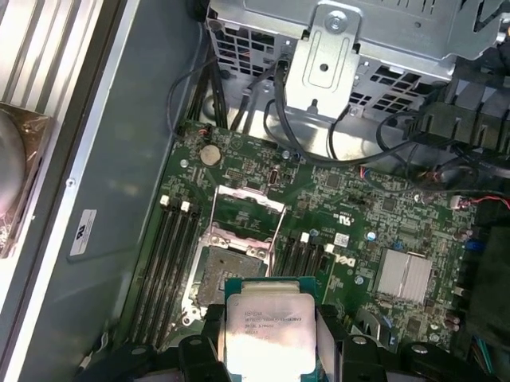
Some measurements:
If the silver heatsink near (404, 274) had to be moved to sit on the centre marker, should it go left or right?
Left
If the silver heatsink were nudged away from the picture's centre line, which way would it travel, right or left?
Right
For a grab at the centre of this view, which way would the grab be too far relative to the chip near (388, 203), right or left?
Left
